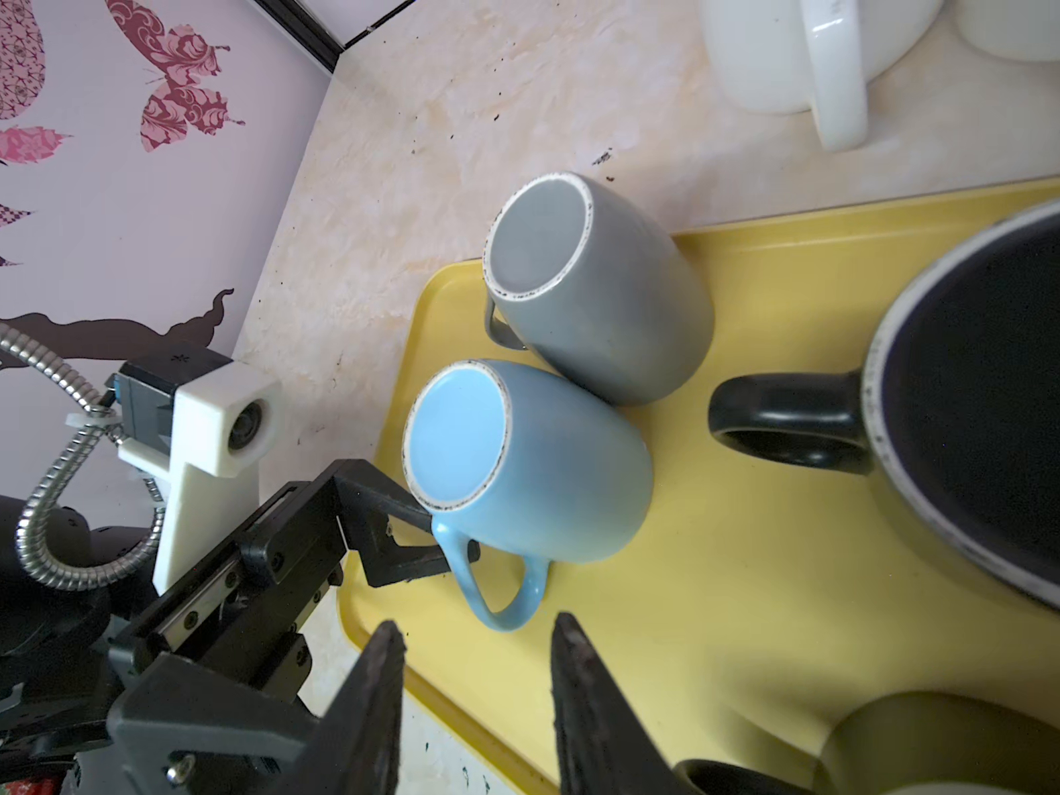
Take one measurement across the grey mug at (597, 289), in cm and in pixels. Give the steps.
True span ~ 11.6 cm
Opposite edges: (490, 232), (707, 349)
Apparent span = sqrt((707 - 490)**2 + (349 - 232)**2) = 247 px
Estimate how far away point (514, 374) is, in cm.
17.7
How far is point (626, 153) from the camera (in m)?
0.291
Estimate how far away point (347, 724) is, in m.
0.068
